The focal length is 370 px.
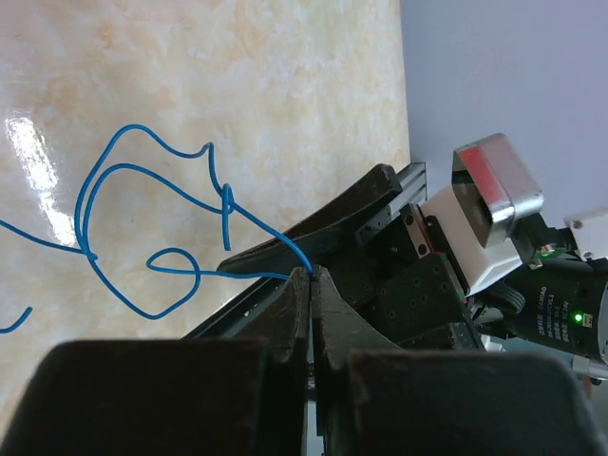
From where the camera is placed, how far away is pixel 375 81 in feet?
1.759

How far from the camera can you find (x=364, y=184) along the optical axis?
0.220 m

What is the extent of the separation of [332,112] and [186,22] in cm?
21.0

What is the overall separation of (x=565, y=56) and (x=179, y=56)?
1.905 ft

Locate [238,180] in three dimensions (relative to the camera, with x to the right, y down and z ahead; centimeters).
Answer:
(-6.0, -4.2, 31.9)

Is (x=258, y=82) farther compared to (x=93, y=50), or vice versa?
(x=258, y=82)

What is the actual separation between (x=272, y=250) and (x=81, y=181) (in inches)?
4.60

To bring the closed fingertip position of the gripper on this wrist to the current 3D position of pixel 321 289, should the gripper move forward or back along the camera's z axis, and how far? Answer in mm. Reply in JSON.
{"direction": "back", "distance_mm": 34}

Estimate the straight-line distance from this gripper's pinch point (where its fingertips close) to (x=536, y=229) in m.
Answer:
0.104

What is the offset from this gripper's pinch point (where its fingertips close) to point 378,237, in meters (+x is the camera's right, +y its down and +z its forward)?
(0.043, -0.013, 0.084)

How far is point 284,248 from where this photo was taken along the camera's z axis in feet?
0.746

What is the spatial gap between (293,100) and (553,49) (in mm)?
455

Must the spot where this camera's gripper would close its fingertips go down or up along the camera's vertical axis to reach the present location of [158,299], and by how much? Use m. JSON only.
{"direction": "down", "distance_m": 0.031}

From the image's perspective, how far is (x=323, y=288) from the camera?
0.116 meters

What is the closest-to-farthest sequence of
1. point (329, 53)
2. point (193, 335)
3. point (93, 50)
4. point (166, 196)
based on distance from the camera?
point (93, 50) < point (166, 196) < point (193, 335) < point (329, 53)

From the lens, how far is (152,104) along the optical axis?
245 mm

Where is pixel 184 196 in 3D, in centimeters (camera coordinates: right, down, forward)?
(-8.9, -2.3, 26.6)

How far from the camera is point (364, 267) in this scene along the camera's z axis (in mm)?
229

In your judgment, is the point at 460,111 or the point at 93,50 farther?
the point at 460,111

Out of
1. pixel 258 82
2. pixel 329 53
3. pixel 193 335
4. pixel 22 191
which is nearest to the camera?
pixel 22 191

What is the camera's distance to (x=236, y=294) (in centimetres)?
32.5

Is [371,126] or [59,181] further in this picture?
[371,126]

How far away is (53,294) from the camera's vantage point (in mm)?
204

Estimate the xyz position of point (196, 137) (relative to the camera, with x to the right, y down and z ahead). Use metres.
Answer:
(-0.084, -0.068, 0.277)

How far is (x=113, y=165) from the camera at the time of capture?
225mm

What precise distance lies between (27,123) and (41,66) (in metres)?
0.031

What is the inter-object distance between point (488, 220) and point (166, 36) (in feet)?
0.769
